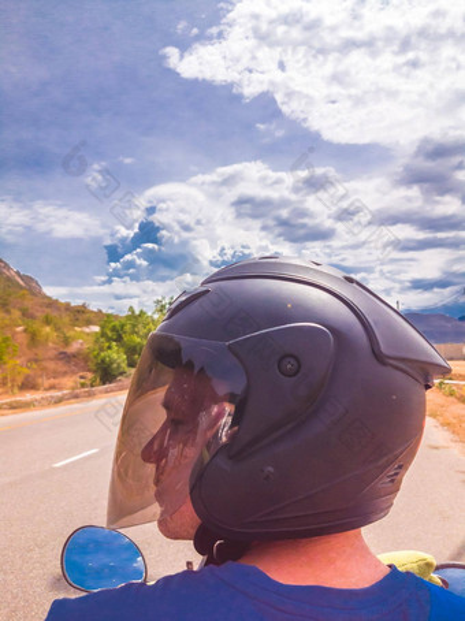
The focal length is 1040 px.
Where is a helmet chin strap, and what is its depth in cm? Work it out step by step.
Position in the image: (218, 547)
Edges: (194, 540), (242, 554)
Size in the image = √((242 − 194)² + (554 − 540)²) = 50 px
True size ≈ 5.3 cm
Depth = focal length × true size / size in the image = 1040 × 5.3 / 50 = 110.2 cm
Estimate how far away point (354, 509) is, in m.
1.070
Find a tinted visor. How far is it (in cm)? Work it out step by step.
Position in the image: (171, 424)
Edges: (126, 525), (209, 341)
Size in the image = √((209 − 126)² + (525 − 341)²) = 202 px
True size ≈ 22.0 cm
Depth = focal length × true size / size in the image = 1040 × 22.0 / 202 = 113.3 cm
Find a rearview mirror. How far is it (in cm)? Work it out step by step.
Position in the image: (101, 560)
Edges: (62, 556), (145, 565)
Size in the image = √((145 − 62)² + (565 − 556)²) = 83 px
True size ≈ 10.4 cm
Depth = focal length × true size / size in the image = 1040 × 10.4 / 83 = 130.3 cm
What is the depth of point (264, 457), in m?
1.049
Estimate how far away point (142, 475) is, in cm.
117.7
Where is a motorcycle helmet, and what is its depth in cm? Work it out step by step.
Position in the image: (272, 405)
Edges: (111, 482), (426, 339)
Size in the image = √((426 − 111)² + (482 − 339)²) = 346 px
True size ≈ 35.7 cm
Depth = focal length × true size / size in the image = 1040 × 35.7 / 346 = 107.3 cm
